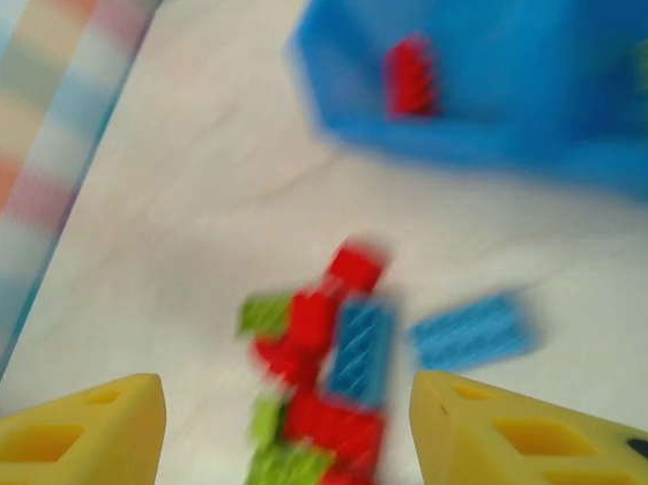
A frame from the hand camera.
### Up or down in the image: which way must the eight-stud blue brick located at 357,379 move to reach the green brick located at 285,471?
down

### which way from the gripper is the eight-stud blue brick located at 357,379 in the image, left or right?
right

